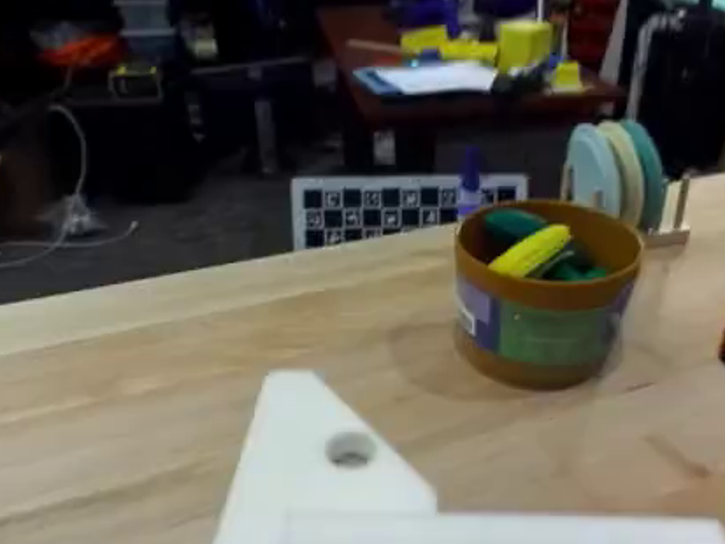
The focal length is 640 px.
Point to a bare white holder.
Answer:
(322,469)

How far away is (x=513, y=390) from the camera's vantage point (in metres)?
0.47

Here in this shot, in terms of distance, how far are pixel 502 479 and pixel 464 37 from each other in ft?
6.11

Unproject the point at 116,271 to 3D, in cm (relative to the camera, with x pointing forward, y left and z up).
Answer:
(264.3, 95.7, 0.1)

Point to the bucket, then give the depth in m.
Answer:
[548,297], 0.415 m

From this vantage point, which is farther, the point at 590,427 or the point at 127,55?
the point at 127,55

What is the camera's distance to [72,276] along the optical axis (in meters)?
2.63

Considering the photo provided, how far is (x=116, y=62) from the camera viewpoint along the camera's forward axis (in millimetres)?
3802

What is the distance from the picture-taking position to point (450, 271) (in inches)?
24.74

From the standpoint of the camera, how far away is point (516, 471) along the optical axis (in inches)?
15.71

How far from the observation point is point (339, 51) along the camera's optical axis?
2.09 metres

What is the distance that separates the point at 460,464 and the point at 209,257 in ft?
7.90

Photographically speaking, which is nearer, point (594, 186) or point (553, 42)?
point (594, 186)

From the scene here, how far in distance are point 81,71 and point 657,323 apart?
380.7 cm

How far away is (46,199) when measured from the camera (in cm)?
310.4

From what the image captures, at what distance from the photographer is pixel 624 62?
2928 millimetres

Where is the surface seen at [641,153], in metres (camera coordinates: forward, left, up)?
(0.615, -0.278, 0.118)

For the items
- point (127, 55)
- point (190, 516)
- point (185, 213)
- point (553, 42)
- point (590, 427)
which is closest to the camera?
point (190, 516)

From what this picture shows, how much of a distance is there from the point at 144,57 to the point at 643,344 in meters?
3.83
